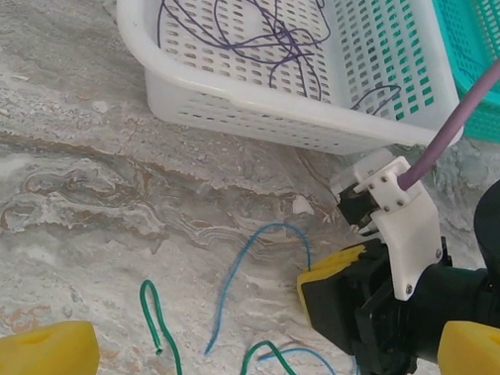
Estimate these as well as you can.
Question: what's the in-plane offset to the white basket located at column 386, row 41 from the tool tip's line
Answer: 115 millimeters right, 47 millimeters up

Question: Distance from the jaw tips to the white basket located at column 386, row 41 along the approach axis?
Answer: ~334 millimeters

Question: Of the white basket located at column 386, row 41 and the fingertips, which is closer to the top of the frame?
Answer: the white basket located at column 386, row 41

